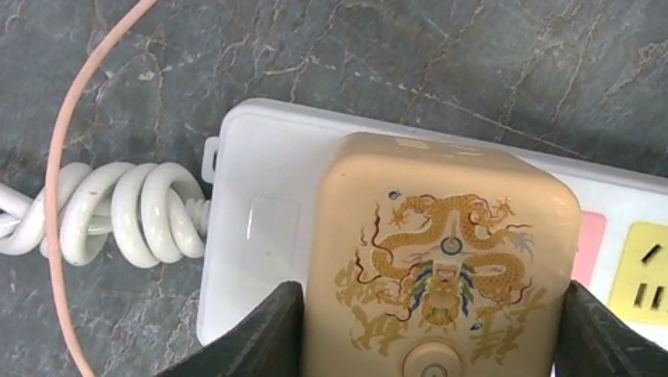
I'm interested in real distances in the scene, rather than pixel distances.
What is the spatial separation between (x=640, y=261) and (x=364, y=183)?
0.367ft

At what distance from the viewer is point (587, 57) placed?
0.20 metres

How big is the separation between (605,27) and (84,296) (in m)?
0.20

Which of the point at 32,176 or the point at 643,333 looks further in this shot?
the point at 32,176

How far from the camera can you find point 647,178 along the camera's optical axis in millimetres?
183

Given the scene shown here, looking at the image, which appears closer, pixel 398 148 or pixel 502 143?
pixel 398 148

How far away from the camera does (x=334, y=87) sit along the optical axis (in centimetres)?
20.4

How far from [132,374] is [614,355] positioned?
186 mm

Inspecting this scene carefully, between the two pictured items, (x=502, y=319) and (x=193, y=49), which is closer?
(x=502, y=319)

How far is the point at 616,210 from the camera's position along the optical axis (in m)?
0.18

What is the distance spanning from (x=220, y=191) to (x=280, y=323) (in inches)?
2.89

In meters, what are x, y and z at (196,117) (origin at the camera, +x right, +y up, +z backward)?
(-0.043, 0.023, -0.208)

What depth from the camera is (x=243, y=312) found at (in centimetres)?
18.8

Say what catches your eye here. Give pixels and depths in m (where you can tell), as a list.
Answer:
- tan square plug [440,272]: 0.122 m
- white power strip [259,231]: 0.183 m
- white coiled cord [77,210]

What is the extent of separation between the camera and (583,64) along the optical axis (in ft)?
0.65

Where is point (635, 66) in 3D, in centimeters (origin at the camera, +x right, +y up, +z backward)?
(10.4, 4.3, -19.6)

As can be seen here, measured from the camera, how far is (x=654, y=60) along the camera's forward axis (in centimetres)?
19.5

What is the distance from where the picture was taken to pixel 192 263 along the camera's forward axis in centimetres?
21.9
